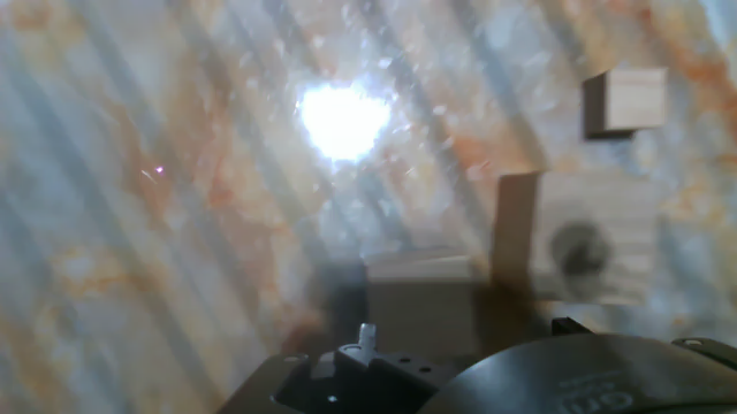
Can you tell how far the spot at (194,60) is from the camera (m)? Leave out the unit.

0.282

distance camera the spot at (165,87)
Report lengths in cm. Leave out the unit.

28.2

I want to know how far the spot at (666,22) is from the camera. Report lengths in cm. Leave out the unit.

29.8

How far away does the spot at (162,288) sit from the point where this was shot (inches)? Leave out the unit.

11.4

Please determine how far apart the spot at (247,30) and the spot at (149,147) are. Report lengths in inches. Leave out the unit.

3.3

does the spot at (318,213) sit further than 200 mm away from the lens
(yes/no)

Yes

